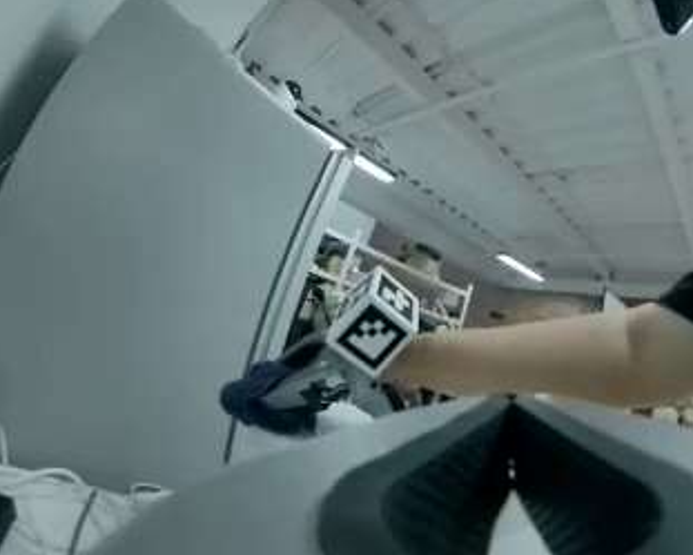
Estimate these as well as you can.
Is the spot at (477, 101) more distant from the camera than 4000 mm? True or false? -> false
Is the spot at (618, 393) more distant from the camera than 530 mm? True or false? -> false
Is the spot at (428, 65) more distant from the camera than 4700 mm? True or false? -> false
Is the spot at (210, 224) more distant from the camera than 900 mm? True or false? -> false
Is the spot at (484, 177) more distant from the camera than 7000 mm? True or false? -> false
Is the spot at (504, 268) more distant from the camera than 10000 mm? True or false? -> false
